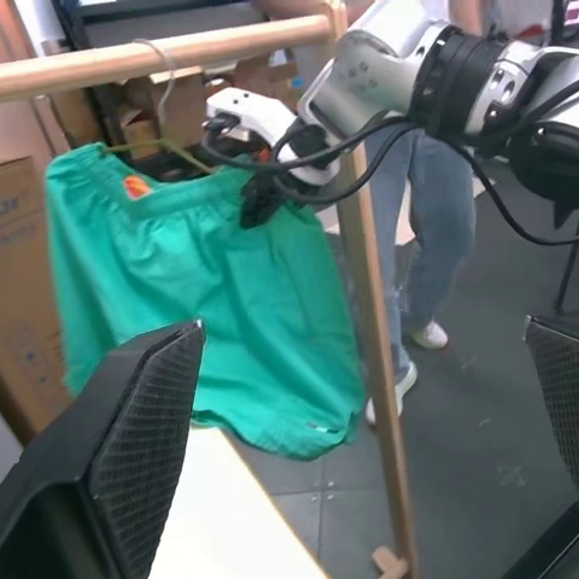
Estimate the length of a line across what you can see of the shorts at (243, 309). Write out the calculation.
Actual size ≈ 28.9 cm
Endpoints: (52, 272), (355, 331)
Apparent size = √((355 - 52)² + (331 - 272)²) = 309 px
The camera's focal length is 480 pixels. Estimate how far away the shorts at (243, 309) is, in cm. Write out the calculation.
Distance from the camera = focal length × actual size / apparent size = 480 × 28.9 / 309 = 44.9 cm
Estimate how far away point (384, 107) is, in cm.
34.1
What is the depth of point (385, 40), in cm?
31.1
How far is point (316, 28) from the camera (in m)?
0.464
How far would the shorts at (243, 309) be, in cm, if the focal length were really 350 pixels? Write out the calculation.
Distance from the camera = focal length × actual size / apparent size = 350 × 28.9 / 309 = 32.7 cm
